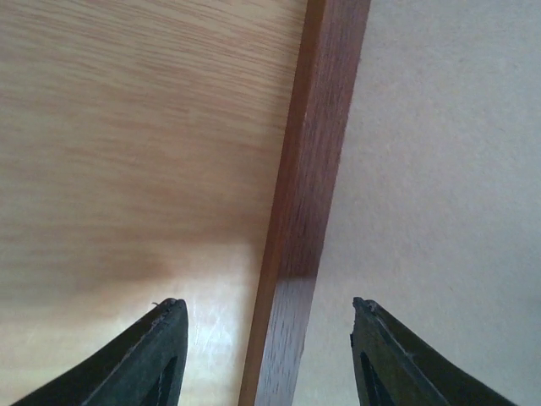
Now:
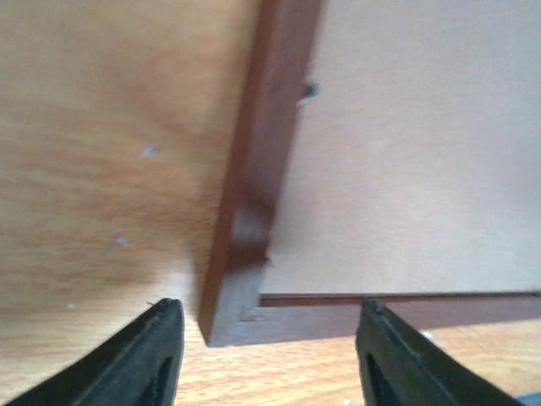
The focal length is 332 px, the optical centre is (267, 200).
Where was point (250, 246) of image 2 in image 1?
moved
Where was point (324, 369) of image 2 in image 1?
out of view
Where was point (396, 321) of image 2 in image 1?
on the gripper
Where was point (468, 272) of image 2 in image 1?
out of view
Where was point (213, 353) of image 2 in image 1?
out of view
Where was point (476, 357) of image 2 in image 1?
out of view
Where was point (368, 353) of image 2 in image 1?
on the gripper
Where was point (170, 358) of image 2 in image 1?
on the gripper
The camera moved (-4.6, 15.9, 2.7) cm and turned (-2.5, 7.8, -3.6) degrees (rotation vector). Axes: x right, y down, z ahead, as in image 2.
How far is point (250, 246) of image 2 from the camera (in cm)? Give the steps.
Match in image 1: it moved, so can't triangulate
Depth by eye ≈ 10.8 cm
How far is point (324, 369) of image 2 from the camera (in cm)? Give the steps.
Match in image 1: out of view, so can't triangulate
Depth by eye ≈ 15.6 cm
